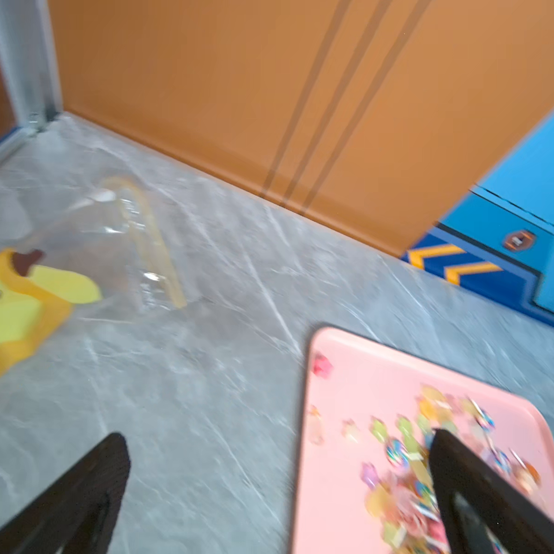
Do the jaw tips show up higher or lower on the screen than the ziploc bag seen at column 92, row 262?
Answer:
In the picture, the jaw tips appear lower than the ziploc bag seen at column 92, row 262.
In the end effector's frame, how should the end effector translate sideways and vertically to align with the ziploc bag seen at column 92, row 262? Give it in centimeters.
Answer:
Shift 20.3 cm to the left and 5.4 cm down.
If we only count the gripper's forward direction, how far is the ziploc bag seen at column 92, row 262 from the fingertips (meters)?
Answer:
0.240 m along the approach axis.
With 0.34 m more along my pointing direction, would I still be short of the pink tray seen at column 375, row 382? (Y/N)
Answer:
N
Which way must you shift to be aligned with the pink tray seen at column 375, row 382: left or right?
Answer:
Right, no doubt.
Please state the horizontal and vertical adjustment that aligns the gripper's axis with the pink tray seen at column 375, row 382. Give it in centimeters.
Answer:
Aligning the claw with the pink tray seen at column 375, row 382 in the gripper's own frame takes 11.7 cm to the right and 20.1 cm down.
